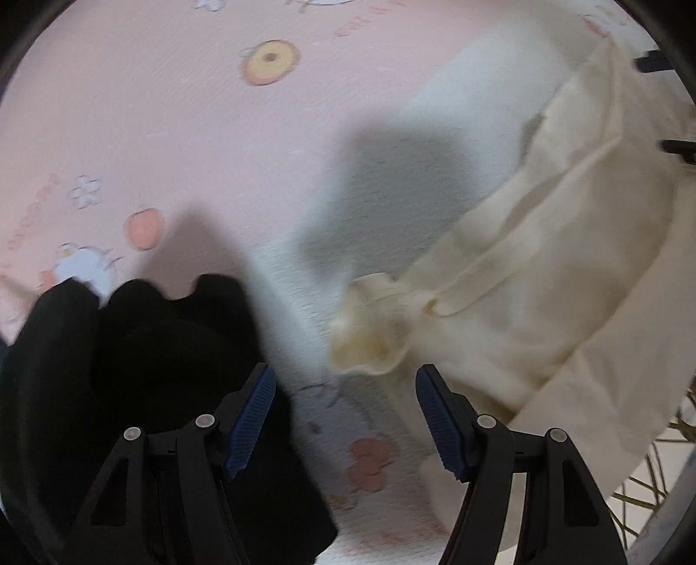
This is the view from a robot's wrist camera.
Q1. Say how far the cream garment at column 543, row 278 is from the surface at column 451, row 440.
A1. ~5.2 inches

Q2. Out of the surface at column 572, row 255 and the surface at column 451, row 440, which one is the farther away?
A2. The surface at column 572, row 255, I'd say.

Q3. What's the straight distance from the surface at column 474, row 243 over to the surface at column 512, row 266?
A3. About 1.2 inches apart.

Q4. What's the camera depth reading for the cream garment at column 543, row 278?
A4. Roughly 5.6 inches.

